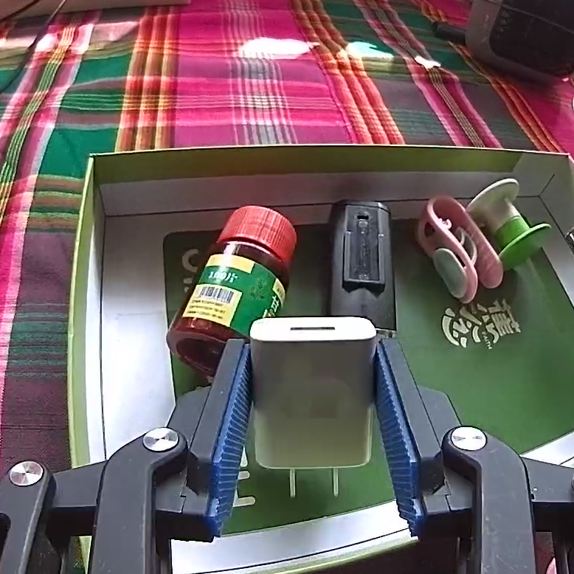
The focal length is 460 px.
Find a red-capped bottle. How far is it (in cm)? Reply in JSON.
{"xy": [234, 284], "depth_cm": 13.9}
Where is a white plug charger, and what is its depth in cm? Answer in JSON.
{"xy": [313, 409], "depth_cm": 10.9}
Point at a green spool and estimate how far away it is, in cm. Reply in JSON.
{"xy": [508, 220], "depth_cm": 19.1}
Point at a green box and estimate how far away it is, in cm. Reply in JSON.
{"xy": [310, 159], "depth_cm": 18.5}
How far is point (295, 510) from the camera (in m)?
0.123
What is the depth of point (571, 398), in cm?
16.6
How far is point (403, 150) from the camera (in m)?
0.194
